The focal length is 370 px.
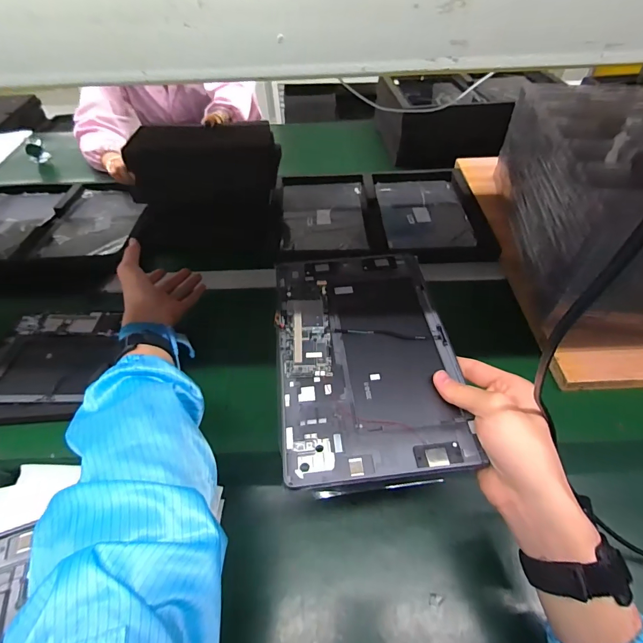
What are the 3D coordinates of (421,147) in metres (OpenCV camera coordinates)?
(0.241, -0.420, 0.880)

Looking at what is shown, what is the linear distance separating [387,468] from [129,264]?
0.40m

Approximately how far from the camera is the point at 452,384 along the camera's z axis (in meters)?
0.32

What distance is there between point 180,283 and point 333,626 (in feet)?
1.58

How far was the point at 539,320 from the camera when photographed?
553 millimetres

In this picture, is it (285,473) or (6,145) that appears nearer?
(285,473)

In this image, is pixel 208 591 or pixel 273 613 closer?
pixel 208 591

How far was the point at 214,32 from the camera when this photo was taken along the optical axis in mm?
145

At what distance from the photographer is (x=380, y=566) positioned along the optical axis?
1.271 feet

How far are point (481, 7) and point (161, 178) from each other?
2.776 ft

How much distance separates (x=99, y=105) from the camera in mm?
1007

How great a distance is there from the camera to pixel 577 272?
1.540 feet

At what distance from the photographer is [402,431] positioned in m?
0.31

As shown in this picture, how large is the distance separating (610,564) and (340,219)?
25.55 inches

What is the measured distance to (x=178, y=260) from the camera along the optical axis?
38.25 inches

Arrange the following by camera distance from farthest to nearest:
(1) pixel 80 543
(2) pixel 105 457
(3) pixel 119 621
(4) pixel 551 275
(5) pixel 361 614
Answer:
(4) pixel 551 275
(5) pixel 361 614
(2) pixel 105 457
(1) pixel 80 543
(3) pixel 119 621

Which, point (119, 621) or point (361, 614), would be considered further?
point (361, 614)

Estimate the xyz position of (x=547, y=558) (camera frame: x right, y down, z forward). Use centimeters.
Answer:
(15.9, 16.6, 26.2)

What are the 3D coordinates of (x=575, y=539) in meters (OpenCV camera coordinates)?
(0.172, 0.148, 0.252)

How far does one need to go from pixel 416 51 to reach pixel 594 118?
2.112ft

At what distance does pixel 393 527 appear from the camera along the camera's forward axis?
40.6 centimetres

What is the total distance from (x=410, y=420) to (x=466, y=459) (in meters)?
0.05

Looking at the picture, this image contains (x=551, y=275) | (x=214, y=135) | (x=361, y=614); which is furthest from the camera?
(x=214, y=135)
